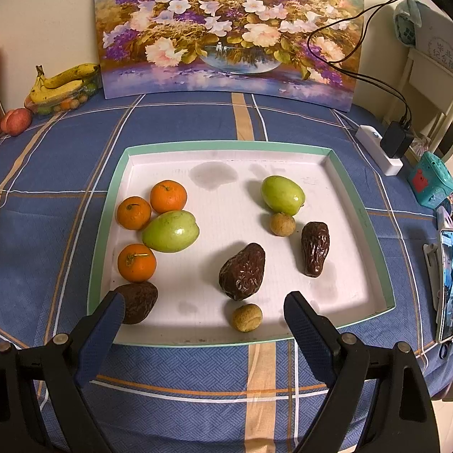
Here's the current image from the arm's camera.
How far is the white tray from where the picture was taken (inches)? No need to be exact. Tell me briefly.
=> Around 10 inches.
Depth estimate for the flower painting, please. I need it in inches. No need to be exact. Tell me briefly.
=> About 13 inches from the camera.
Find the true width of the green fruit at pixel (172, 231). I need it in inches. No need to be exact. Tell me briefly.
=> Just about 2 inches.
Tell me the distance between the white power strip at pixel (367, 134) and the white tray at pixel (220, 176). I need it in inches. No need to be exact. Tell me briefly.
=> Roughly 13 inches in a straight line.
